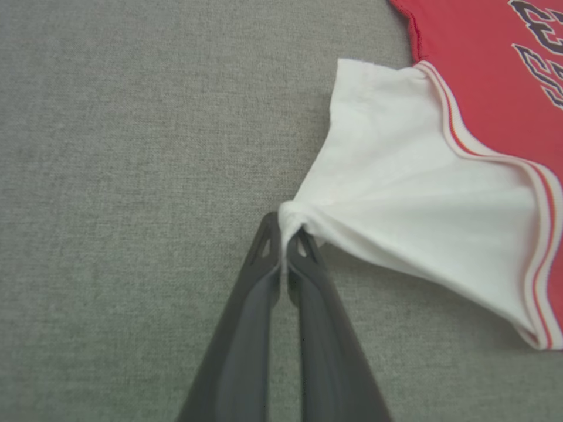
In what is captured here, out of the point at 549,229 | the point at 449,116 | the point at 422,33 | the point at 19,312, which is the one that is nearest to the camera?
the point at 19,312

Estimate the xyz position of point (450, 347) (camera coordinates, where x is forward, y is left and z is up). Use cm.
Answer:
(11.9, -6.9, -5.6)

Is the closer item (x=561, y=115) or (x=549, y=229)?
(x=549, y=229)

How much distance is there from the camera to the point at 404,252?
0.114 m

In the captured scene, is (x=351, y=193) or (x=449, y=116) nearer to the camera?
(x=351, y=193)

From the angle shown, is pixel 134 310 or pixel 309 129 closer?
pixel 134 310

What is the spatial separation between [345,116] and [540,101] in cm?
13.6

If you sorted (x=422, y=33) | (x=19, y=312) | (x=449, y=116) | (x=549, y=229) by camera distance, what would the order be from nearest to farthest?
1. (x=19, y=312)
2. (x=549, y=229)
3. (x=449, y=116)
4. (x=422, y=33)

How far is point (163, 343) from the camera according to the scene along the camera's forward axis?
0.103 m

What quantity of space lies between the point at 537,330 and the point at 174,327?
5.90 inches

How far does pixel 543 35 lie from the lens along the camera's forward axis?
20.5cm

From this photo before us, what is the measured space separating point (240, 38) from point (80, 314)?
0.161m

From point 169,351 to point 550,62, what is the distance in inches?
11.34

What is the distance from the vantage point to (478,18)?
203 mm

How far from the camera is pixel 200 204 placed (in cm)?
12.2

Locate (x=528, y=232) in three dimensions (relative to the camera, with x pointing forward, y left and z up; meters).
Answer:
(0.126, -0.108, -0.009)

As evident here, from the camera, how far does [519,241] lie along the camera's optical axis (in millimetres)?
126

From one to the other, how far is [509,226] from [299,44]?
14.6 cm

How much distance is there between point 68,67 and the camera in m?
0.139

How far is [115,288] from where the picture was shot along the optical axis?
0.106 metres

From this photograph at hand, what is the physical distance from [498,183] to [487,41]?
128 mm

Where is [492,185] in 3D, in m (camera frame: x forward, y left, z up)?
(0.131, -0.096, 0.012)

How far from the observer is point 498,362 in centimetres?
12.0
